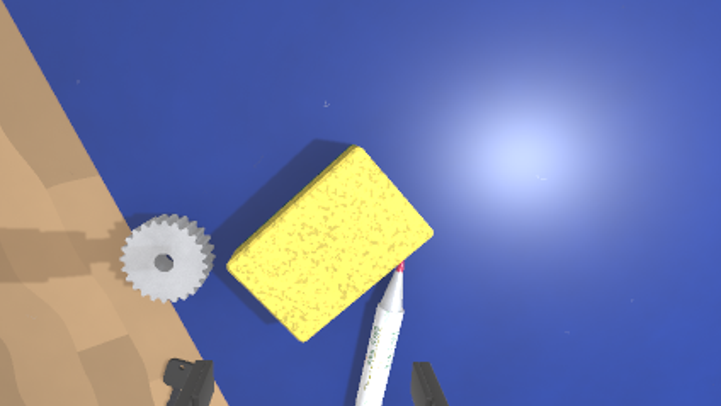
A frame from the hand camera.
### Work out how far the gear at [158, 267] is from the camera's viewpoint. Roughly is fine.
11 in

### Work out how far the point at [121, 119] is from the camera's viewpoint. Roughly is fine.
11 in

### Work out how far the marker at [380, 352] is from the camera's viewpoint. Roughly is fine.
12 in

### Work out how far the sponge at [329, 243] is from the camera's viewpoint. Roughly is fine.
10 in

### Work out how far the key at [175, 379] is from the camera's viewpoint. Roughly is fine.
12 in

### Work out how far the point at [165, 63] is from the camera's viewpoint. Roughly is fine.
11 in

